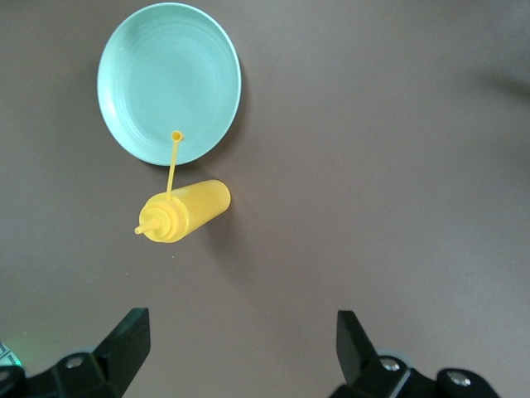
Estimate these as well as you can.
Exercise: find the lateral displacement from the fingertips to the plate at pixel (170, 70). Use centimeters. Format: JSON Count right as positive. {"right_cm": -11.4}
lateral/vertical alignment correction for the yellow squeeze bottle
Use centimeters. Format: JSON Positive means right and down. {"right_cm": -7.0, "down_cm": -3.4}
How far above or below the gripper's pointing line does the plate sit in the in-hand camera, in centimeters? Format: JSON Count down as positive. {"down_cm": -19.9}
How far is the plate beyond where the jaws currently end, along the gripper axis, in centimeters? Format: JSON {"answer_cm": 28.2}
